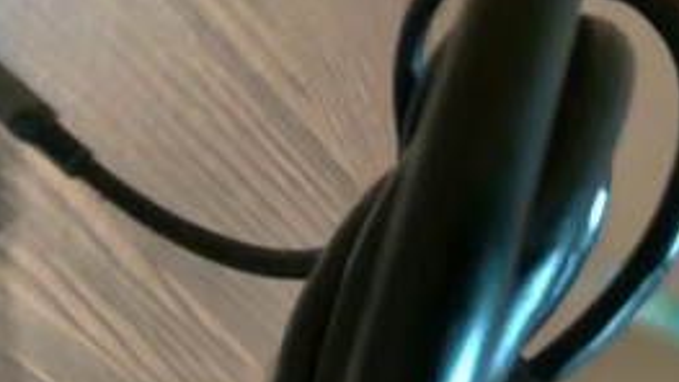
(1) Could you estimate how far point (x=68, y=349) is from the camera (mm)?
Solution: 366
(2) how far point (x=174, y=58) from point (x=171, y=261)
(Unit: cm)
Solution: 9.9
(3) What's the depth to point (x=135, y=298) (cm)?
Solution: 38.9
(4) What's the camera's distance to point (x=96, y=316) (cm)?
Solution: 37.3
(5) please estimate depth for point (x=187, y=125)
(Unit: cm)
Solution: 38.0
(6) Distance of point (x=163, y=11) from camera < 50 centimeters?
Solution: yep
